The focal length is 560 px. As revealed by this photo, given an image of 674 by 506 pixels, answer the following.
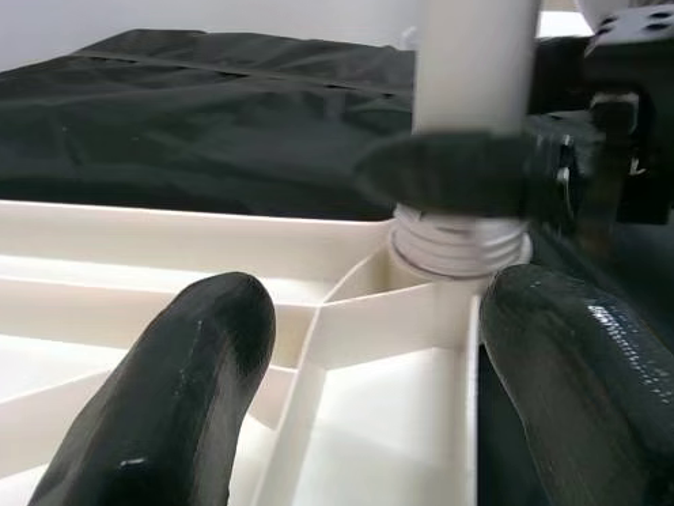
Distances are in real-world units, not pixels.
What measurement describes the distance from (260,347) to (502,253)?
0.111m

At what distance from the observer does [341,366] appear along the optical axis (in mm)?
192

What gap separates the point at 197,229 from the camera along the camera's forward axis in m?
0.240

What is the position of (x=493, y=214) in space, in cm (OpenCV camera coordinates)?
(4.6, -1.1, 16.3)

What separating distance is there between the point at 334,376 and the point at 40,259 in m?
0.166

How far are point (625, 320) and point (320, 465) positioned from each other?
112 mm

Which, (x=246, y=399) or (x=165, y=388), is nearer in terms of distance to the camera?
(x=165, y=388)

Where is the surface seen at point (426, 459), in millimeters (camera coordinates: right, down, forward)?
(26, 59, 158)

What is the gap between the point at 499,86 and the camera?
15.8cm

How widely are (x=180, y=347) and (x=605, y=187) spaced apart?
0.128m

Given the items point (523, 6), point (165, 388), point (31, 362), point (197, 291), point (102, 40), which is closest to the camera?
point (165, 388)

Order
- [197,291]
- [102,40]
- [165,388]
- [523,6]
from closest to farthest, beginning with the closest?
[165,388], [197,291], [523,6], [102,40]

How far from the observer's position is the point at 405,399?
179mm

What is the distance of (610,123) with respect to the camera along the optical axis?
147 mm

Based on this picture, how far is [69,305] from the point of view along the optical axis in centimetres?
20.8

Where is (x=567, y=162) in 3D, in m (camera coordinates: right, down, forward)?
(0.063, -0.025, 0.152)

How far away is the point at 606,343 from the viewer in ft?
0.219

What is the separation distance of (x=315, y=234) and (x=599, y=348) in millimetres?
170

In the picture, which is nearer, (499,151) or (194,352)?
(194,352)

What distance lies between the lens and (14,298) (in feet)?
0.697

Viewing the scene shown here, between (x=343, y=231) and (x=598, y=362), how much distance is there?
16.7 cm

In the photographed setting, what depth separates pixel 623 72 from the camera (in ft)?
0.469
